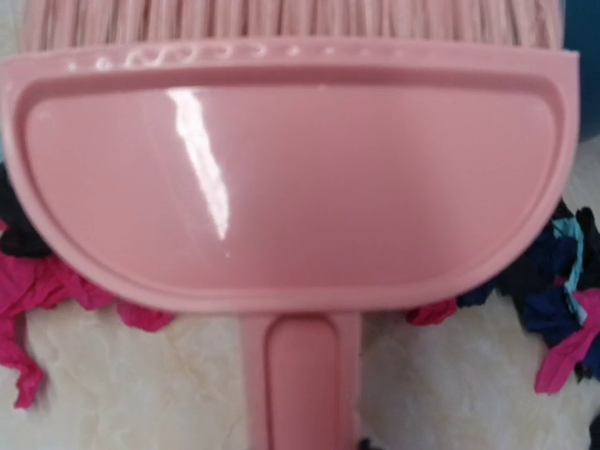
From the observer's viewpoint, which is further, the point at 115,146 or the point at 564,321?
the point at 564,321

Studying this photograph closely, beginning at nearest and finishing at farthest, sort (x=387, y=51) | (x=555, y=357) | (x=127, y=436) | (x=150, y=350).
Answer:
1. (x=387, y=51)
2. (x=127, y=436)
3. (x=150, y=350)
4. (x=555, y=357)

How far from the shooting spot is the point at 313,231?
0.289 feet

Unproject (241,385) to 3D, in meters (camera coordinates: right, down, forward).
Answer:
(-0.028, 0.083, 0.241)

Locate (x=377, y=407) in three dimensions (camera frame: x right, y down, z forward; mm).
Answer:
(46, 103, 259)

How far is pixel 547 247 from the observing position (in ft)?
1.067

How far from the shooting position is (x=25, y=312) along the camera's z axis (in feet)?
0.718

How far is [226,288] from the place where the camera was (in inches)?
3.46

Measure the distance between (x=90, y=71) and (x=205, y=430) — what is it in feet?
0.635

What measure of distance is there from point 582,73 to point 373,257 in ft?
1.014

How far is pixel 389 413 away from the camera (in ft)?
0.853

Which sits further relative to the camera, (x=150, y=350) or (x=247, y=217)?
(x=150, y=350)

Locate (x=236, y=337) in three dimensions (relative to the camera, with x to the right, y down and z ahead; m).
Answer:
(-0.031, 0.060, 0.251)

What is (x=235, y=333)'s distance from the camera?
0.826ft

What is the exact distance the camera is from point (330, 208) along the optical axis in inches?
3.48

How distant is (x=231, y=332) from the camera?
25.1cm

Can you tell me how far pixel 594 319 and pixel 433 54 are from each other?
0.296 metres

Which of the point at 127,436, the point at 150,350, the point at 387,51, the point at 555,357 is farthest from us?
the point at 555,357

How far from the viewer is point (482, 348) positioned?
300mm

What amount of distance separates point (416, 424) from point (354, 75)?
23.5 cm

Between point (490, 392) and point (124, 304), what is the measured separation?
231mm

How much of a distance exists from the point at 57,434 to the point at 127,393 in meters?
0.039

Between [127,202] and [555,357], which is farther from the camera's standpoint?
[555,357]
